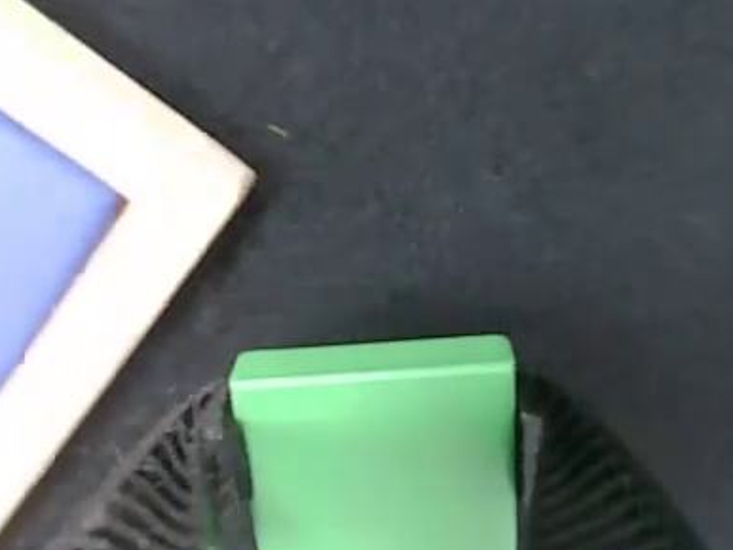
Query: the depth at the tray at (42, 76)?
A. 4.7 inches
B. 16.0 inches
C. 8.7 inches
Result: A
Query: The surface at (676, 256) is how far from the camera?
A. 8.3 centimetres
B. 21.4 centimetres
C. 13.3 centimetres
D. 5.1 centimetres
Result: C
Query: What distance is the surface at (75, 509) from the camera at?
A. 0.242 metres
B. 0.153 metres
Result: B
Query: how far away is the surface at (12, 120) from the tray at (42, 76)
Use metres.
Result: 0.008 metres
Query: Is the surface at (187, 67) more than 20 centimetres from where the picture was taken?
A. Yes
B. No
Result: B
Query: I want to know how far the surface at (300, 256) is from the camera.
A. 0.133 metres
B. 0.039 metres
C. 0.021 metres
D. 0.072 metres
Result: A
